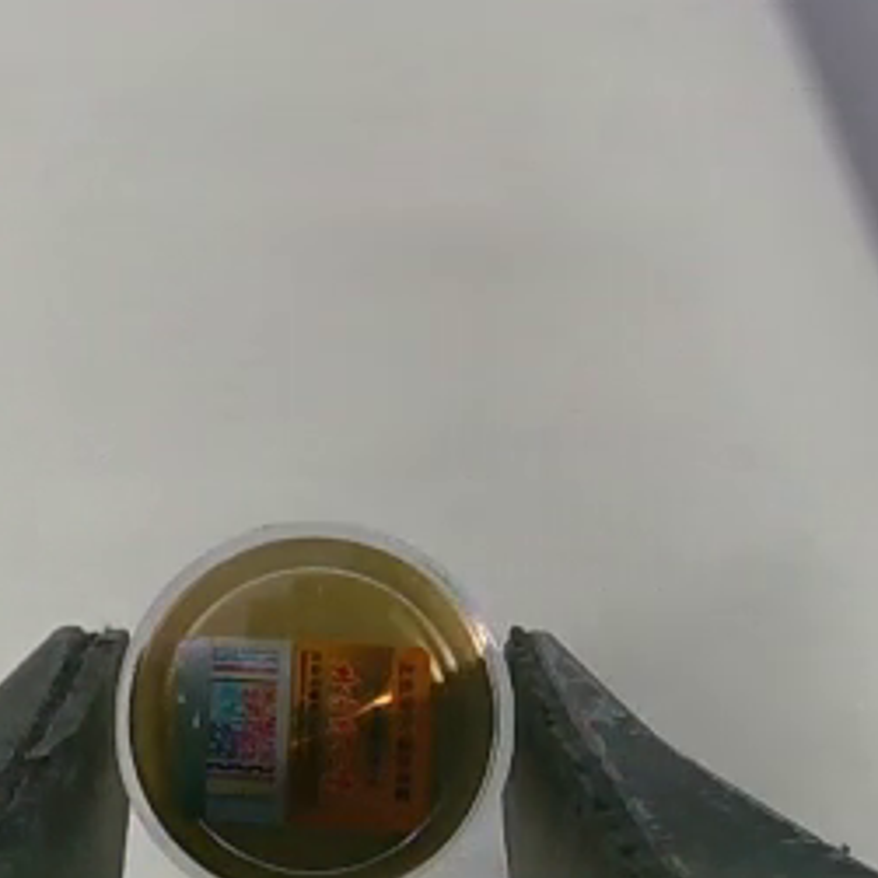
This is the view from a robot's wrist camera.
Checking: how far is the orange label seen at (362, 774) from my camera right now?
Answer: 0.135 meters
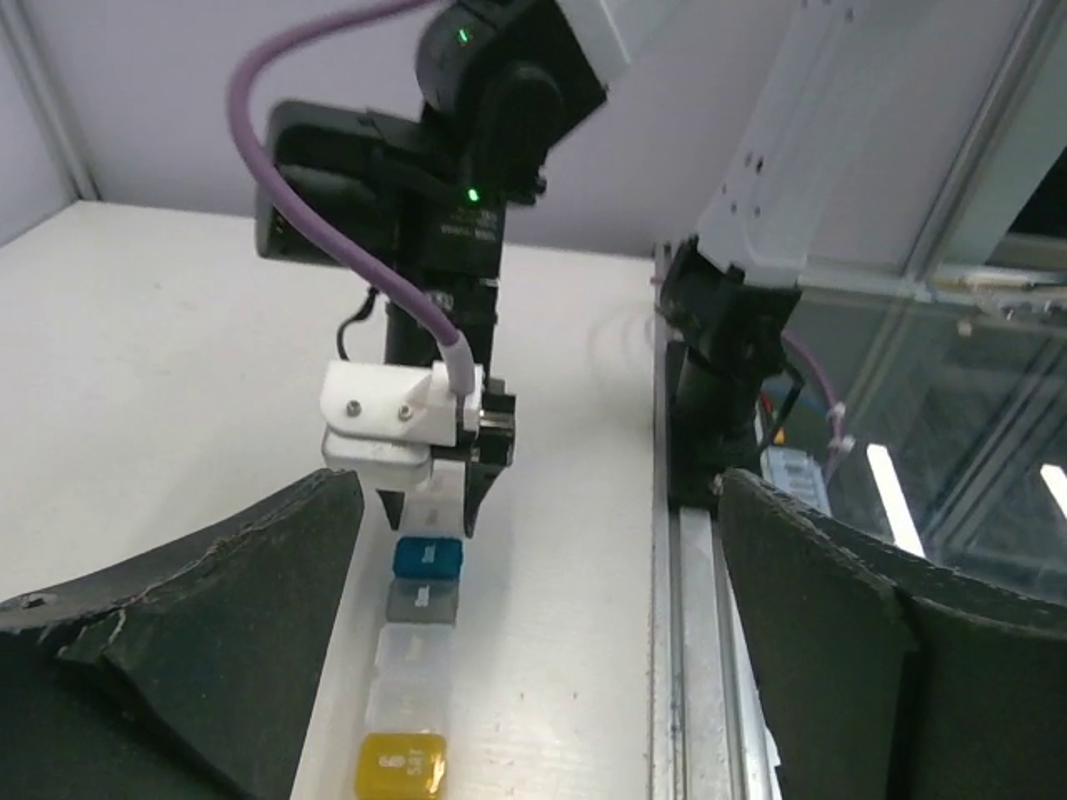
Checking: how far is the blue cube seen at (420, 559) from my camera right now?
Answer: 0.375 meters
